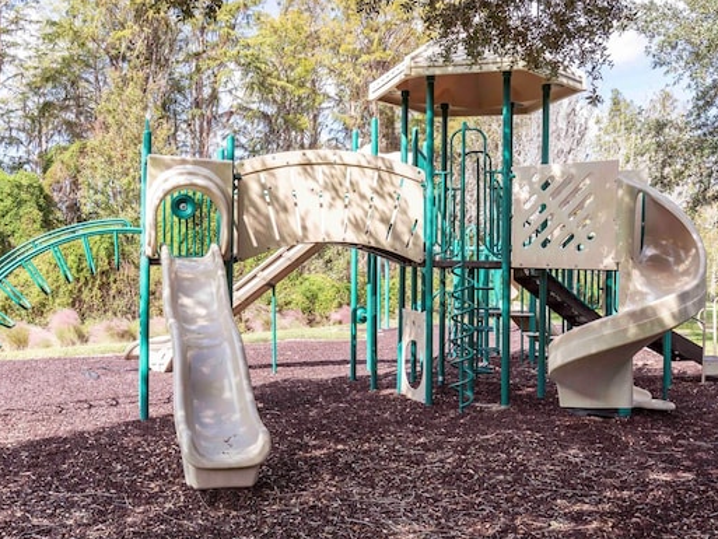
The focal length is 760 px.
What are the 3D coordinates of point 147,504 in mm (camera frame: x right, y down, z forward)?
(-1325, 1473, 4727)

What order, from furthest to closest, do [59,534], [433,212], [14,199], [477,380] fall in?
[14,199]
[477,380]
[433,212]
[59,534]

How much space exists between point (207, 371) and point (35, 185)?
55.3 ft

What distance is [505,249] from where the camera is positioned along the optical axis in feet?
26.4

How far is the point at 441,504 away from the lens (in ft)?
15.6

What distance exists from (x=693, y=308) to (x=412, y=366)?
10.9 ft

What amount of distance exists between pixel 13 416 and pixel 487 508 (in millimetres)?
5155

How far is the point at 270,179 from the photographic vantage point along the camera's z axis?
7.72 meters

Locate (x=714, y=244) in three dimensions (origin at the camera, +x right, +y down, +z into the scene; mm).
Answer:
(11960, -846, 25822)

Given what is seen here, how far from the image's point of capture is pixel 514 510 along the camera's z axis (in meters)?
4.69

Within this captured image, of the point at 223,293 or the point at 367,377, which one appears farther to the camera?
the point at 367,377

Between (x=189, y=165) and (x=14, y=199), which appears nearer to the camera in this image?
(x=189, y=165)

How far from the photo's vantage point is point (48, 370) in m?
11.0

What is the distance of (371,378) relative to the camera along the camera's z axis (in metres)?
9.14

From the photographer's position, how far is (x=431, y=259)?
807cm

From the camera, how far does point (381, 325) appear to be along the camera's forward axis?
19506 millimetres

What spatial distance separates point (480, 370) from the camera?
8740mm

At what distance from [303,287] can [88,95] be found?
51.9ft

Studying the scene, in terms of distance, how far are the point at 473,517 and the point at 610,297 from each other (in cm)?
594

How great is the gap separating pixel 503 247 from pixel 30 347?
35.5ft

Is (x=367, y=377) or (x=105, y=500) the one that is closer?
(x=105, y=500)

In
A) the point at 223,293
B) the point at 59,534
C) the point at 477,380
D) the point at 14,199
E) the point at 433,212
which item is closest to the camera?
the point at 59,534

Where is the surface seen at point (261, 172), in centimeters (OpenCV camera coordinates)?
(-99, -98, 769)
